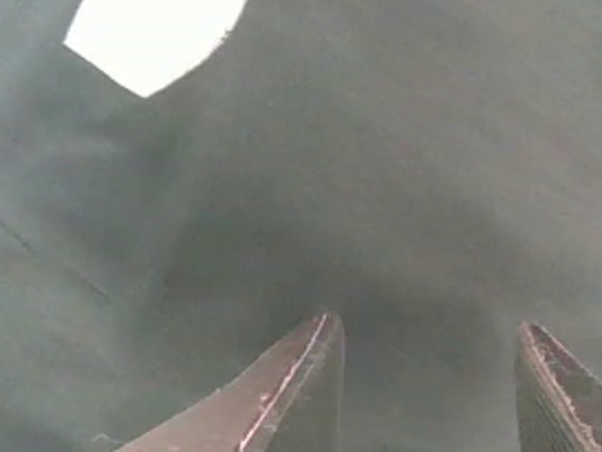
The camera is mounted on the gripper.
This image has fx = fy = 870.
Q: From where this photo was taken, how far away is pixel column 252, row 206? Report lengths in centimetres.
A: 17.3 cm
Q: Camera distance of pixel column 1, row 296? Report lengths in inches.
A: 7.5 in
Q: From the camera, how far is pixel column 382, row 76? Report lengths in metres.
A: 0.159 m
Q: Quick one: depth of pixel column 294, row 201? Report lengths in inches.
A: 6.7 in
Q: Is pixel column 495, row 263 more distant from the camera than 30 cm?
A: No
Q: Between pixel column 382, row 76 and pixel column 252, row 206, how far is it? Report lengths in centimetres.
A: 3.7 cm
